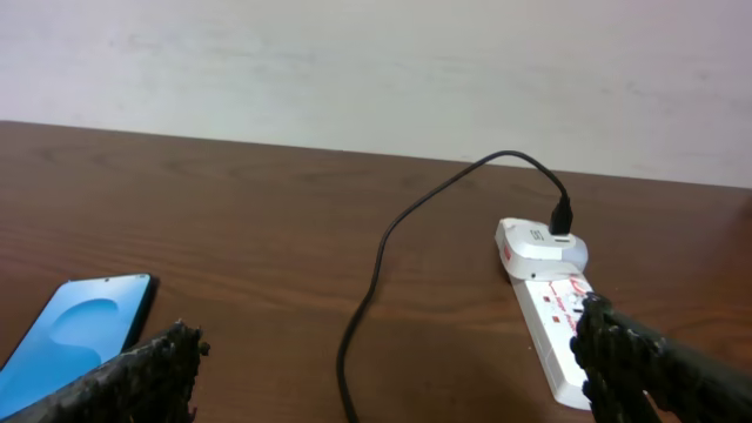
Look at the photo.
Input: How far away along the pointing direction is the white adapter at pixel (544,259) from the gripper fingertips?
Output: 20.2 centimeters
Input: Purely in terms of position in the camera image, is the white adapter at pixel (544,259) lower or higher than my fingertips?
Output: Higher
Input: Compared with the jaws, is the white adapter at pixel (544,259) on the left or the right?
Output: Right
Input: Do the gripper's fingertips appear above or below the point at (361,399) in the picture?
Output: Above
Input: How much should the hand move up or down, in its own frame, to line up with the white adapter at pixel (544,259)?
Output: Down by 9.9 centimeters
